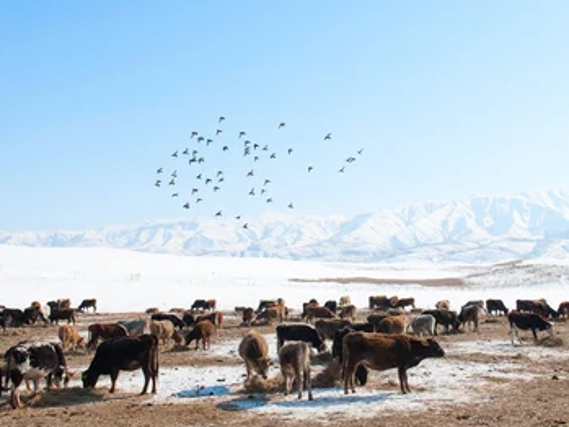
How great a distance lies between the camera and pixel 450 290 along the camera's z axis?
7088 centimetres

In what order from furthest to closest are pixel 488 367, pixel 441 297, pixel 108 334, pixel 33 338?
pixel 441 297, pixel 33 338, pixel 108 334, pixel 488 367

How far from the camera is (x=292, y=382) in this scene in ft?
59.5

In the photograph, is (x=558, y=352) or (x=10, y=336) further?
(x=10, y=336)

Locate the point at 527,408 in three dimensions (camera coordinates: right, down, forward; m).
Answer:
(5.36, 4.32, 14.97)

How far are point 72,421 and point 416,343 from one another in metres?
8.70

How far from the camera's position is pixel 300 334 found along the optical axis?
24.4 metres

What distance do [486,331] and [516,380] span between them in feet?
50.4

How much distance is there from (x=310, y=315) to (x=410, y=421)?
29.5m

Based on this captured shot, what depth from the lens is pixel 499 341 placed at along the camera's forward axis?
2950cm

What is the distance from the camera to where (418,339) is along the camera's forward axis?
18.7 m

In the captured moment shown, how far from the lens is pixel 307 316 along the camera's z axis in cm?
4358

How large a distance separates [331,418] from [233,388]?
4.72 metres

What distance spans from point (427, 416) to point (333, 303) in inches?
1256

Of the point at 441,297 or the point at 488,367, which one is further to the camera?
the point at 441,297

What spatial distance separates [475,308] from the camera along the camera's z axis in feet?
114

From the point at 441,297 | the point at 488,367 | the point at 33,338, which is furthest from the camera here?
the point at 441,297

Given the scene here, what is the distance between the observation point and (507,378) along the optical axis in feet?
63.5

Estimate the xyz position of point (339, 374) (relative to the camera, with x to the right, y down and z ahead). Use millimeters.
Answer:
(1527, 4418, 19061)

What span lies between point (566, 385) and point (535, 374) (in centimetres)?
231

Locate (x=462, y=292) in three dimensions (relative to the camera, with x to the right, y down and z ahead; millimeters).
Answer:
(18117, 8103, 69966)

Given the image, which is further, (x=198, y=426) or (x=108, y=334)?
(x=108, y=334)

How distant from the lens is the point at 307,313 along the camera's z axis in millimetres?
43746
